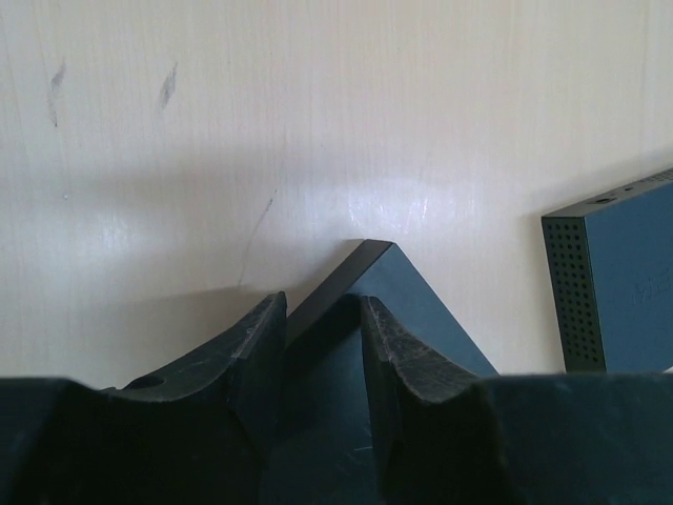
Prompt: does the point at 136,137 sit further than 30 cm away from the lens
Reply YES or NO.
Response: NO.

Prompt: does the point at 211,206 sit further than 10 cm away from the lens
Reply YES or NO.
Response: YES.

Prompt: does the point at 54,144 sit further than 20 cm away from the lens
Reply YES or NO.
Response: NO.

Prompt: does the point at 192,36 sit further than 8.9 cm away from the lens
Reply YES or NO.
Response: YES.

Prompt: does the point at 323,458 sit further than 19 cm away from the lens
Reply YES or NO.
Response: NO.

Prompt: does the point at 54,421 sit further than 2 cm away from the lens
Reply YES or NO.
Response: YES.

